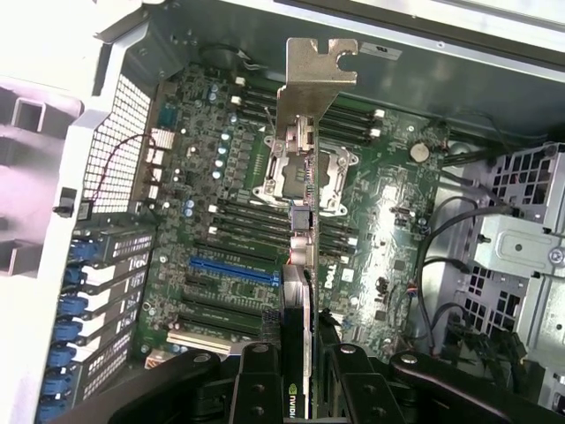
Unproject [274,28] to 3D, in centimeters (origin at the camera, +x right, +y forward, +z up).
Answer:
(-0.5, 24.7, 13.4)

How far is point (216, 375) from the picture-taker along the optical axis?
10.0 cm

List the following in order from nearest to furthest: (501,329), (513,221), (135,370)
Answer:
(513,221) < (501,329) < (135,370)

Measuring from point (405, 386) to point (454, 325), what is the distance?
0.261m

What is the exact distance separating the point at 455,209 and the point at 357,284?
5.36 inches

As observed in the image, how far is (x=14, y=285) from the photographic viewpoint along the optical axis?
39.1 cm

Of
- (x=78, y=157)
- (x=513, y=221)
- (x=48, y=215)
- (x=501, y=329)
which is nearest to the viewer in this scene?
(x=78, y=157)

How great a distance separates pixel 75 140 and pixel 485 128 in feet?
1.244

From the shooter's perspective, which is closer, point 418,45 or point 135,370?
point 418,45

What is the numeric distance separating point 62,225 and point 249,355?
0.181 meters

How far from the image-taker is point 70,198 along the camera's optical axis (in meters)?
0.223

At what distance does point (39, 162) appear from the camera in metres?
0.386

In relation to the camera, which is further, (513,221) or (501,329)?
(501,329)

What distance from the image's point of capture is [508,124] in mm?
345

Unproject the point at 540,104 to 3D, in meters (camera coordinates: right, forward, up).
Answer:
(0.208, 0.276, 0.089)

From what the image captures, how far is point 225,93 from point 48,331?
0.267 m

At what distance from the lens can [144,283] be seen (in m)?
0.376

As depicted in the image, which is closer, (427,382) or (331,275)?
(427,382)

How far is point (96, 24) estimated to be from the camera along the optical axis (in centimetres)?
22.4

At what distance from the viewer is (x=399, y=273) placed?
37.6 cm

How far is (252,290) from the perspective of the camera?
0.375m

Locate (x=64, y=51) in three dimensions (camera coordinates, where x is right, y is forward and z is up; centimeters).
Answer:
(-24.4, 38.6, 18.5)

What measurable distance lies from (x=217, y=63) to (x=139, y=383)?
0.331 meters
